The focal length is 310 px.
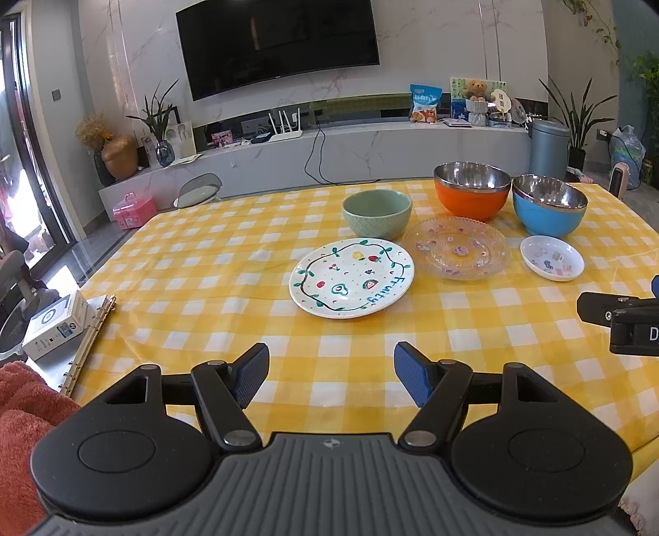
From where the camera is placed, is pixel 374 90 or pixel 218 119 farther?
pixel 218 119

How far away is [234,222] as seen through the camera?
563 millimetres

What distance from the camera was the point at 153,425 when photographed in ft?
0.190

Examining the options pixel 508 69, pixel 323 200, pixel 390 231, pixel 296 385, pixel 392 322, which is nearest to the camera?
pixel 296 385

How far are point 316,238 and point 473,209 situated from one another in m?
0.241

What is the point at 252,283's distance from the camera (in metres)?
0.391

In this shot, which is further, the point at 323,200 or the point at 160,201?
the point at 160,201

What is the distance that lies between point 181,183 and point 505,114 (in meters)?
2.160

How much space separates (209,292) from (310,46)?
1.702 meters

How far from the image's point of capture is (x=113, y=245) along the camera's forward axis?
1.695m

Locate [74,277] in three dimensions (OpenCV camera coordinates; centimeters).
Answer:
(-164.3, 1.6, 147.2)

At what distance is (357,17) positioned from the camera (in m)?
1.285

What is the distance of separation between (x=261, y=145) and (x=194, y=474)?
1849mm

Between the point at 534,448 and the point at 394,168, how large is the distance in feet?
5.876

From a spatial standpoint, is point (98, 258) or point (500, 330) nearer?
point (500, 330)

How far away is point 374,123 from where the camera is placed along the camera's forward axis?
5.751 ft

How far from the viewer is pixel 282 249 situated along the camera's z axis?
0.453 meters

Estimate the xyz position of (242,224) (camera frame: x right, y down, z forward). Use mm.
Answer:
(-161, -92, 548)

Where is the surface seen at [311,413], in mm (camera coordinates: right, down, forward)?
(-15, 114, 236)

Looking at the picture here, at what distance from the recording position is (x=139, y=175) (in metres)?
1.882

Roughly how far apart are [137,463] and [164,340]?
0.324 m

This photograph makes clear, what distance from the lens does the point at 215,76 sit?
156.2cm

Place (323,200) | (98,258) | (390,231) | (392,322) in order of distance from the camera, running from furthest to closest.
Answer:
1. (98,258)
2. (323,200)
3. (390,231)
4. (392,322)
